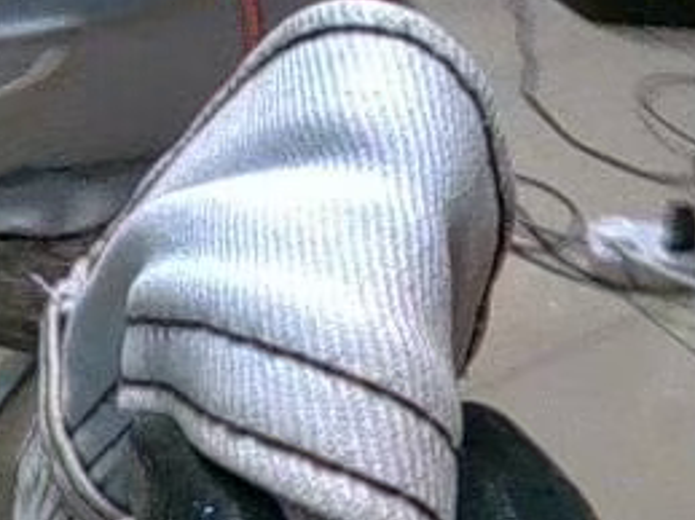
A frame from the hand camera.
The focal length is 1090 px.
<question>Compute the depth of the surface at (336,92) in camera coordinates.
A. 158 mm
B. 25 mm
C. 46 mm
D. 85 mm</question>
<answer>D</answer>
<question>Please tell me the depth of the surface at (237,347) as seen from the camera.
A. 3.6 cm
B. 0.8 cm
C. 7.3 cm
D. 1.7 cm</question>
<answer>C</answer>
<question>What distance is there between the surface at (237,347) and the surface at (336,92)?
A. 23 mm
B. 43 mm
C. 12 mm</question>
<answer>A</answer>
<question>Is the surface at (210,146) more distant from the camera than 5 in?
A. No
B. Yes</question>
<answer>A</answer>
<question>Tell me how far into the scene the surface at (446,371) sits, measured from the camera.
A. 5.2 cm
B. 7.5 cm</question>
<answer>B</answer>
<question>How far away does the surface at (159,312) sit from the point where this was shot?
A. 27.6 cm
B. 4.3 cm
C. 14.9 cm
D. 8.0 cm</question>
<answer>D</answer>
